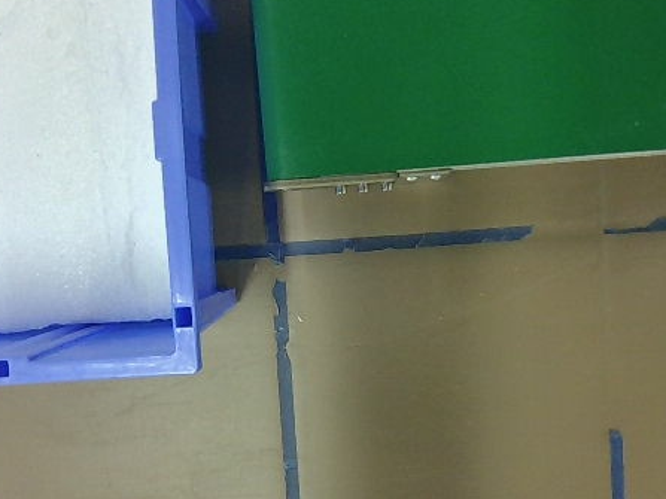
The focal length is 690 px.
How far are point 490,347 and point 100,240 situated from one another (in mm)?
278

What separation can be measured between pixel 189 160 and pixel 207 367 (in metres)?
0.166

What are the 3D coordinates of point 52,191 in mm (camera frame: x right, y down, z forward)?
(-181, -37, 458)

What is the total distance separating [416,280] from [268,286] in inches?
4.14

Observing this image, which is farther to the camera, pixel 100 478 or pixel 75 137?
pixel 100 478

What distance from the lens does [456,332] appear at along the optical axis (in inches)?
19.34

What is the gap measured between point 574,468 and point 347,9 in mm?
355

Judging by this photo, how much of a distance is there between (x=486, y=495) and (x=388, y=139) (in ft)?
0.882

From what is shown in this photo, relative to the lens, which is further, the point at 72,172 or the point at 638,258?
the point at 638,258

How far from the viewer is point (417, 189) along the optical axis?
49.0 cm

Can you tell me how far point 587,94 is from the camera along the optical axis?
16.58 inches

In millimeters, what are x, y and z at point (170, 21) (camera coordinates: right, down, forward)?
(-82, -115, 361)

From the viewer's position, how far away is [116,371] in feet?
1.156

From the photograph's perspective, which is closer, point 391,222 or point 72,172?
point 72,172

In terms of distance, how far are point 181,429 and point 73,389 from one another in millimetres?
80

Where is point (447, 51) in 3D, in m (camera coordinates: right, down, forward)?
(0.070, -0.120, 0.421)

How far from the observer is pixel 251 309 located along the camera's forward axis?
49.2 centimetres

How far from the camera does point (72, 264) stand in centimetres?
45.8

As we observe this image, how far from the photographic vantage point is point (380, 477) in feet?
1.616

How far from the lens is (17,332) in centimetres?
45.8

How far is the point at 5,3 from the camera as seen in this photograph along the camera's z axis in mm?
459
